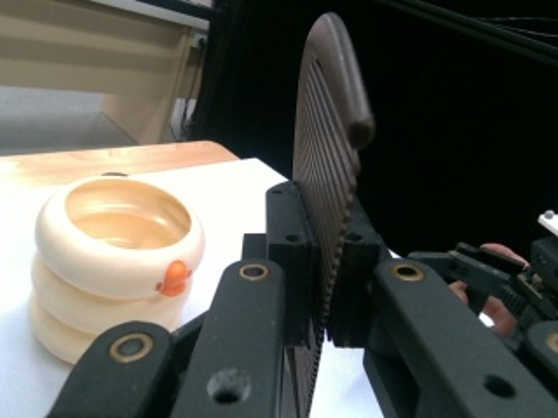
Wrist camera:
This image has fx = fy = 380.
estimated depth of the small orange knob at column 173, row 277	217 millimeters
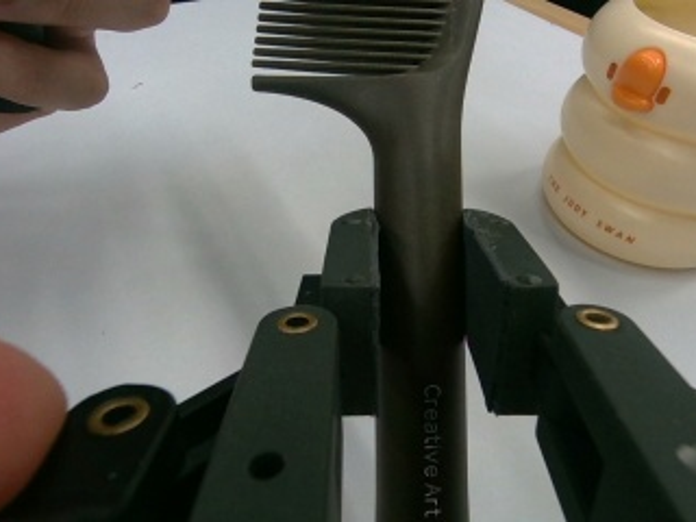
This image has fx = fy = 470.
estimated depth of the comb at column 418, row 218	97 millimeters
